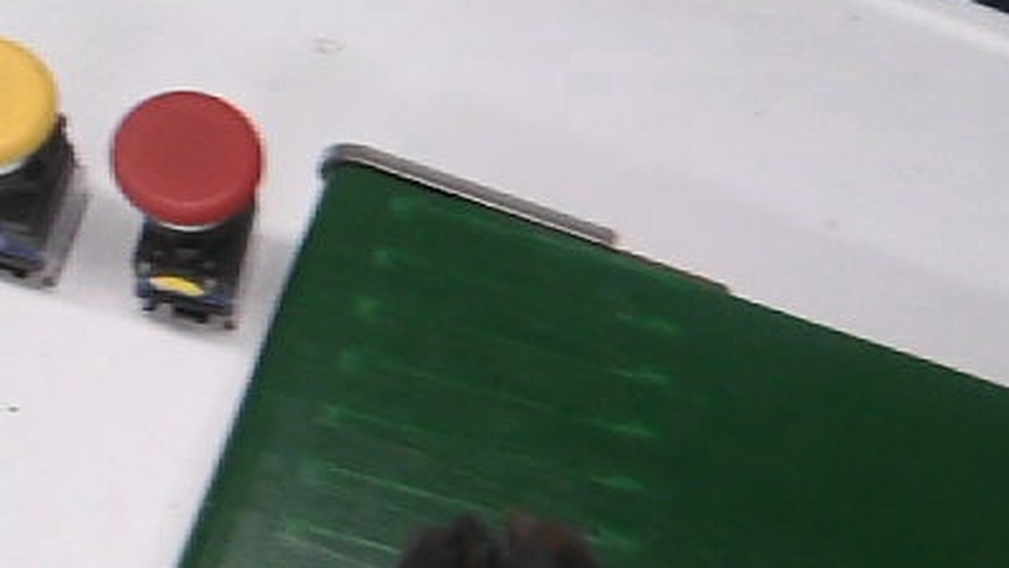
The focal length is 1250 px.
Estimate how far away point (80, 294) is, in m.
0.37
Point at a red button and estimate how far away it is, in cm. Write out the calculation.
Pixel: (187, 154)
Edge pixels: (113, 160), (261, 160)
Size in pixels = 261 − 113 = 148 px
Actual size ≈ 3.6 cm
Distance = focal length × actual size / size in pixels = 1250 × 3.6 / 148 = 30.4 cm
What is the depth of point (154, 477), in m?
0.35
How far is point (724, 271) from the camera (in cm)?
41.3
